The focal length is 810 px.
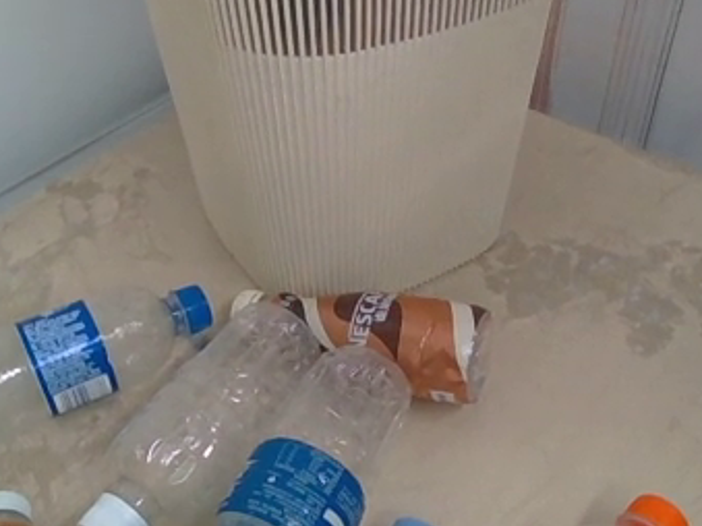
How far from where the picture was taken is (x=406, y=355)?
460 millimetres

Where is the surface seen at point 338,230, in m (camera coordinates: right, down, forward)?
(-0.008, -0.020, 0.501)

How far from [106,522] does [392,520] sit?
150mm

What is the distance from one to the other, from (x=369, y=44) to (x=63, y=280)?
0.989 feet

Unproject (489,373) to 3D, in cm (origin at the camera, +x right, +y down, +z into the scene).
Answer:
(8.8, 7.0, 51.2)

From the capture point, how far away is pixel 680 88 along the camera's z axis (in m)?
0.718

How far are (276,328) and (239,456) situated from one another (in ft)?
0.293

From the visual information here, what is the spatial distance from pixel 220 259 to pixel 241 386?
0.503 ft

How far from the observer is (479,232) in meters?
0.572

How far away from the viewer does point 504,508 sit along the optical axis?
17.28 inches

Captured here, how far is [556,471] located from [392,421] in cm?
10.2

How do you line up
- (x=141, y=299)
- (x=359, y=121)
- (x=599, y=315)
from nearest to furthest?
(x=359, y=121)
(x=141, y=299)
(x=599, y=315)

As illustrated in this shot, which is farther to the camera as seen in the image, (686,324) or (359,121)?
(686,324)

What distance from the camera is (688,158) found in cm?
74.8

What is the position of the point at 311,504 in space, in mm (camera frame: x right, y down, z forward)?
(-19, 114, 377)

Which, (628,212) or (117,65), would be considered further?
(117,65)

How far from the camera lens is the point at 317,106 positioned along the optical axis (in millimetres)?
434

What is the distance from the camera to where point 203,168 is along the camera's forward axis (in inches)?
21.46

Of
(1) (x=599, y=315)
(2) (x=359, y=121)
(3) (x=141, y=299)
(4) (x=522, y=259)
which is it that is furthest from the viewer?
(4) (x=522, y=259)

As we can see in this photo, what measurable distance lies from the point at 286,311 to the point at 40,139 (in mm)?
402

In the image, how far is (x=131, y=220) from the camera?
63.4 cm

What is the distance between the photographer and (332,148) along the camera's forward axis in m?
0.455

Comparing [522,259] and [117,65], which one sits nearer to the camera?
[522,259]
